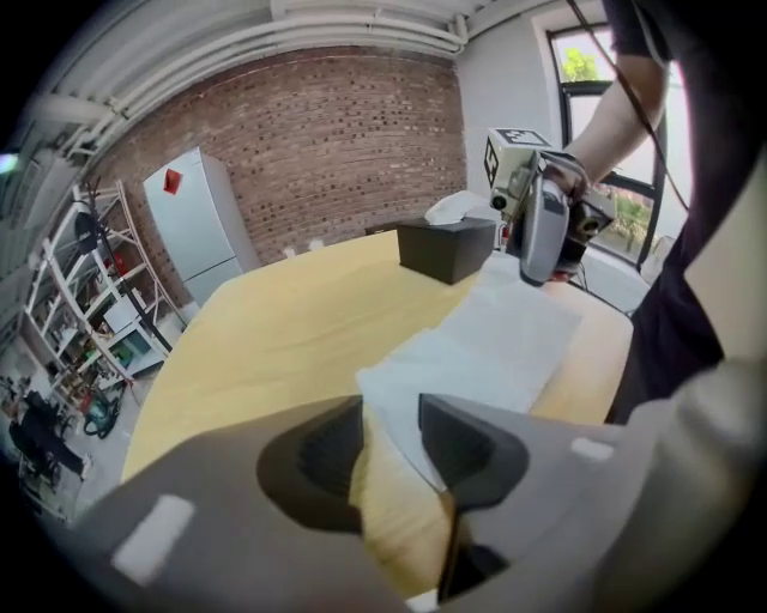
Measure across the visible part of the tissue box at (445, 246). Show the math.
Real size ≈ 7.4 cm
Endpoints: (445, 224), (447, 283)
Size in the image = √((447 - 445)² + (283 - 224)²) = 59 px
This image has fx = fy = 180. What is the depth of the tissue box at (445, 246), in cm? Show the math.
Distance from the camera = focal length · real size / size in the image = 180 · 7.4 / 59 = 22.6 cm
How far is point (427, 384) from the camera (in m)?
0.124
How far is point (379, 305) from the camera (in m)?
0.216
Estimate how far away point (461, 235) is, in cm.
19.4
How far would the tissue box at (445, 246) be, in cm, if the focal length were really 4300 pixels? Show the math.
Distance from the camera = focal length · real size / size in the image = 4300 · 7.4 / 59 = 539.3 cm
